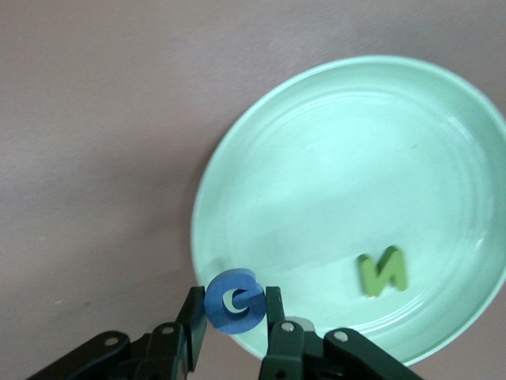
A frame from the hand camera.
Estimate the width of the blue letter seen at 233,301: is it above 8 cm?
no
right or left: where does the blue letter seen at 233,301 have to go to get to the mint plate seen at 316,157?
right
If the robot picked up the blue letter seen at 233,301, would it need to carry it left or right to reach the green letter seen at 383,272?
right
To get the mint plate seen at 316,157 to the blue letter seen at 233,301, which way does it have to go in the frame: down or up?
down
